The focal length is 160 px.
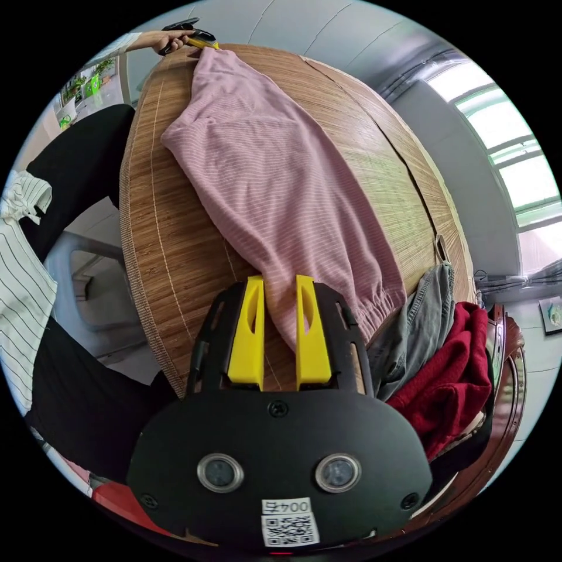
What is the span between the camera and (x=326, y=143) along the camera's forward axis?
27.9cm

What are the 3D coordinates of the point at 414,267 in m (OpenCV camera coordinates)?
(0.415, -0.056, 0.416)

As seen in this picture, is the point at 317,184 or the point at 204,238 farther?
the point at 317,184

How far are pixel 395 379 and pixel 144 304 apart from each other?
0.418 m

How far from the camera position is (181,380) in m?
0.186

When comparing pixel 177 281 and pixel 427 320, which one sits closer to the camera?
pixel 177 281

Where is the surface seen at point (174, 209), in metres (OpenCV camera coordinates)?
(-0.164, -0.115, 0.201)

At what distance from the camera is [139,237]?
180 millimetres

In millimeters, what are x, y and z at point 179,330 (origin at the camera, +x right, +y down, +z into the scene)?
(-143, 62, 195)

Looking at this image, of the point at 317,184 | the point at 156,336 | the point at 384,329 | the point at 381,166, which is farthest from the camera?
the point at 381,166

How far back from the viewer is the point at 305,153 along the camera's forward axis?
258 mm

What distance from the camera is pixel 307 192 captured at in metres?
0.253

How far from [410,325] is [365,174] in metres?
0.427

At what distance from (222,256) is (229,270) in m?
0.024

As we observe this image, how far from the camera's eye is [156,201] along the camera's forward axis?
19.0 centimetres

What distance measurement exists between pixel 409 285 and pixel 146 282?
60.3 cm

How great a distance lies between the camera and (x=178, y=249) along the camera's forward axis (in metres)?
0.203

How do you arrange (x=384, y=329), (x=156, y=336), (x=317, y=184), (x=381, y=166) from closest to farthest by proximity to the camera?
(x=156, y=336), (x=317, y=184), (x=384, y=329), (x=381, y=166)

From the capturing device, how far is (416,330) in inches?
11.04

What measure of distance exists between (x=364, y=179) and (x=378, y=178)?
89 mm

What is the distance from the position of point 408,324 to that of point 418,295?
10.9cm

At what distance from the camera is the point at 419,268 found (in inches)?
16.91

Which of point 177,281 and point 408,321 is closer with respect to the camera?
point 177,281
